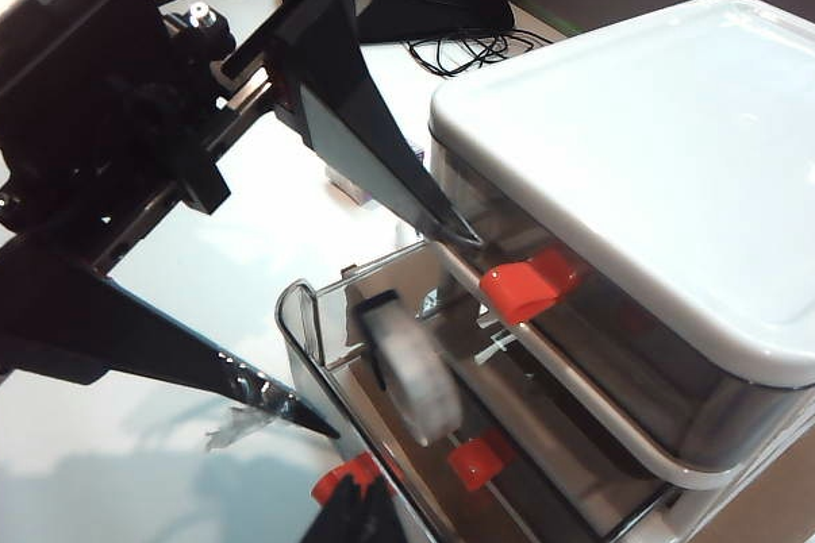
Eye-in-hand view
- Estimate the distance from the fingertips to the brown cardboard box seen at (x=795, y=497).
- About 24.8 cm from the brown cardboard box seen at (x=795, y=497).
